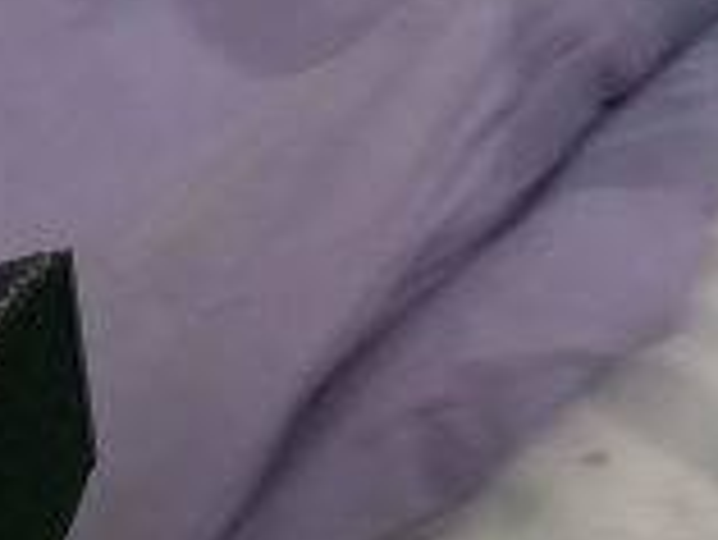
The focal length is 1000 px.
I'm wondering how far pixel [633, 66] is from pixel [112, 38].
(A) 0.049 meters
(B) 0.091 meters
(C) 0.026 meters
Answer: B
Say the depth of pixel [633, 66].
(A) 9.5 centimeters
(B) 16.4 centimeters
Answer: B
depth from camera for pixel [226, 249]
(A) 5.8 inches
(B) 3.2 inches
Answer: A
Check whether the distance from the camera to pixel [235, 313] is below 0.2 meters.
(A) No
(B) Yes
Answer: B
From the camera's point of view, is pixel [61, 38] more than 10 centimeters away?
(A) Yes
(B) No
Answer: A
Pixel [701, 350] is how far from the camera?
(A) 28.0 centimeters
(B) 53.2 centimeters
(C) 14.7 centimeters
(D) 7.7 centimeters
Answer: C
